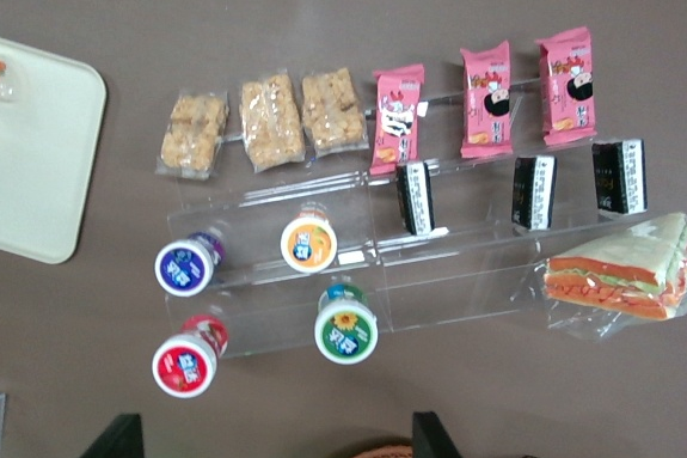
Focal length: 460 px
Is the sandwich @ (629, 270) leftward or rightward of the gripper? Relative to the gripper, the sandwich @ (629, 270) is on the right.
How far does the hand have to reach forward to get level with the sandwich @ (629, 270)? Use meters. The approach depth from the fingertips to the sandwich @ (629, 270) is about 0.234 meters.
